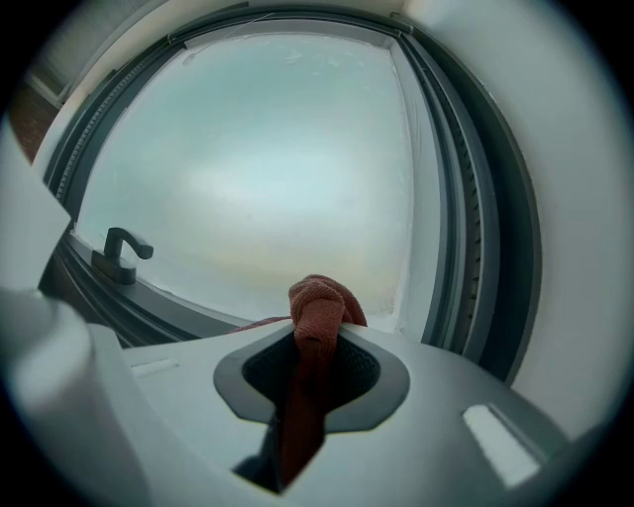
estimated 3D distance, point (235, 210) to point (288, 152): 0.09 meters.
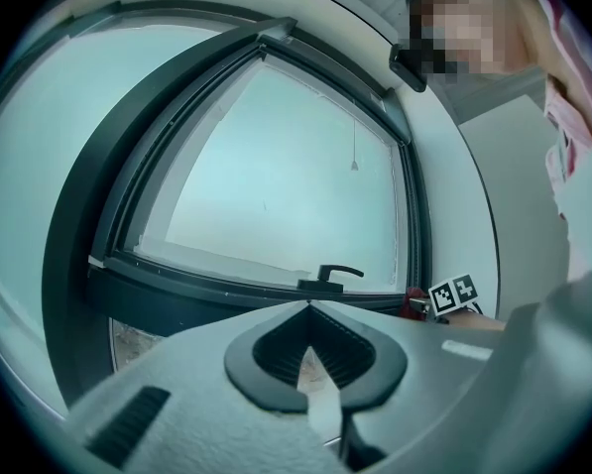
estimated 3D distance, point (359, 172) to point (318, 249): 0.34 meters.
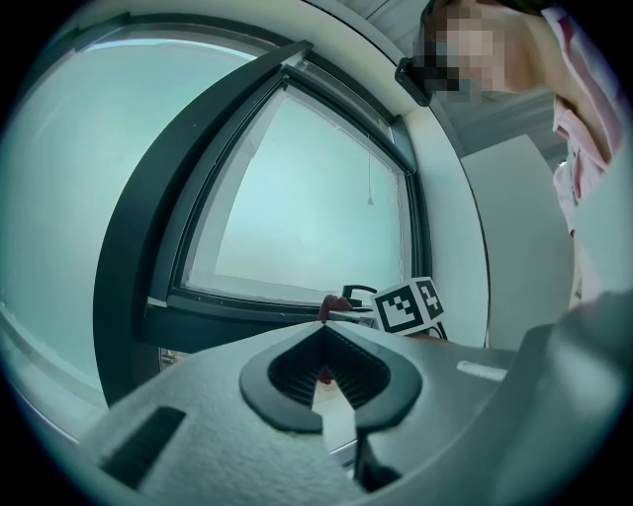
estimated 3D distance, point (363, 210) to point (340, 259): 0.23 meters.
